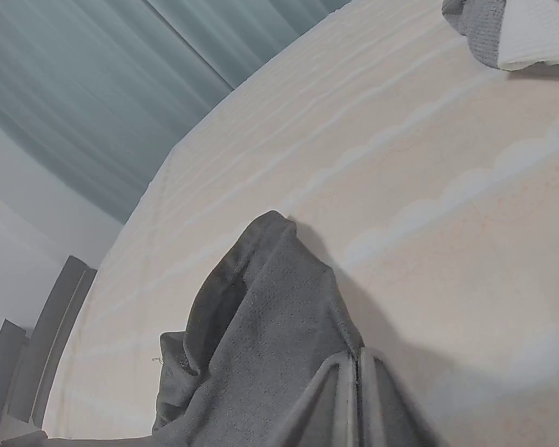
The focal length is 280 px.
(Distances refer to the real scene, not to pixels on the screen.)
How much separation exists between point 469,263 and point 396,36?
0.303 meters

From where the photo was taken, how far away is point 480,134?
0.114m

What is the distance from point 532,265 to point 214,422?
0.525ft

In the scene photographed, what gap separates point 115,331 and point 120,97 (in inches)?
61.58

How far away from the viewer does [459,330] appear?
80 millimetres

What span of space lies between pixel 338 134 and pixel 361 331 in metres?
0.161

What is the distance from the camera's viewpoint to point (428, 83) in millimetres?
169

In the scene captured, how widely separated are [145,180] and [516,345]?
7.088 feet

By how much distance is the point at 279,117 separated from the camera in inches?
14.35

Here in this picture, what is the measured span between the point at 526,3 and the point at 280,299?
0.205m

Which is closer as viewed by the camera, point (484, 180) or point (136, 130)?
point (484, 180)

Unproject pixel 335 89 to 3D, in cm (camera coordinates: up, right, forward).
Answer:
(14.8, 5.8, 28.6)

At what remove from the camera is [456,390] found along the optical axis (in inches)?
2.77

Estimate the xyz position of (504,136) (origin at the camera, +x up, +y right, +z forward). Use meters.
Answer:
(0.042, 0.106, 0.102)

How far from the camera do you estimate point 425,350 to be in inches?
3.37

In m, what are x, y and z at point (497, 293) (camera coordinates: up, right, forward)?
(-0.026, 0.073, 0.075)

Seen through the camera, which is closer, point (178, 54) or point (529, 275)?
point (529, 275)

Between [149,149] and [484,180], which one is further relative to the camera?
[149,149]

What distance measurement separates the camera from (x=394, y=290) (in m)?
0.109

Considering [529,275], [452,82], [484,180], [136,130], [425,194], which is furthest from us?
[136,130]

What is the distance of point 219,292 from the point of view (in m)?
0.171

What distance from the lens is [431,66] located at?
17.9cm

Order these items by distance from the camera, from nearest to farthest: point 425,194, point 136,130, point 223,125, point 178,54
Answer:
1. point 425,194
2. point 223,125
3. point 178,54
4. point 136,130
